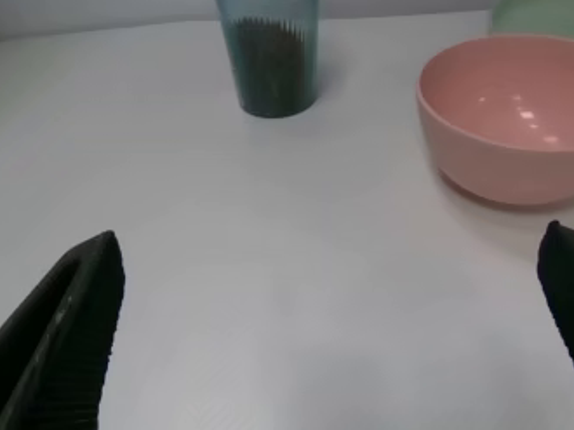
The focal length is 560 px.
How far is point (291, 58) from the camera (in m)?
0.45
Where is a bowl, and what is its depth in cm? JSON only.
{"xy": [536, 115], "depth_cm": 42.7}
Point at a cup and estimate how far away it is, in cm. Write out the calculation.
Pixel: (268, 37)
Edge pixels: (225, 38), (317, 38)
Size in pixels = 317 - 225 = 92 px
Real size: about 7.4 cm
Distance = focal length * real size / size in pixels = 560 * 7.4 / 92 = 45.0 cm
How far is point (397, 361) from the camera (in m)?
0.31
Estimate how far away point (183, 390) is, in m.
0.31
